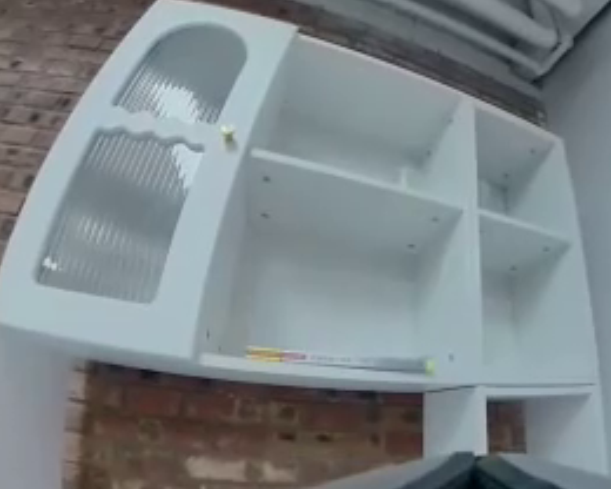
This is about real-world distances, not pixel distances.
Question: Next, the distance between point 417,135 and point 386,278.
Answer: 15 inches.

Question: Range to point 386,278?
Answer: 31 inches.

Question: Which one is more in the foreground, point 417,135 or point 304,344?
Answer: Point 304,344.

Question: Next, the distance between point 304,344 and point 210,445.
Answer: 11 inches.

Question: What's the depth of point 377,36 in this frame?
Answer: 51 inches.

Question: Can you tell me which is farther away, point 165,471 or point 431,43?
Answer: Point 431,43.

